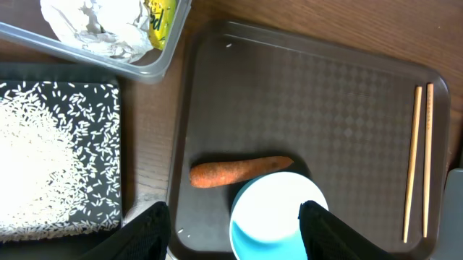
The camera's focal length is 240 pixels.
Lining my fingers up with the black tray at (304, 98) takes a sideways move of 3.9 in to the right.
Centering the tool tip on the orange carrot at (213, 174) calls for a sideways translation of 0.9 in to the left.
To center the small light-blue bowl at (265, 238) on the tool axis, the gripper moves 1.7 in to the right and 7.5 in down.
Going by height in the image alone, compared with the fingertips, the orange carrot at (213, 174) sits higher.
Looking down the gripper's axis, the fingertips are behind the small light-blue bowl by 5.6 in.
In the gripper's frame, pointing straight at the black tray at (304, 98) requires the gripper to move down.
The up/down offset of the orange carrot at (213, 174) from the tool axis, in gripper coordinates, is 3.5 in down.
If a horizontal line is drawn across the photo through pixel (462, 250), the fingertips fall above it.
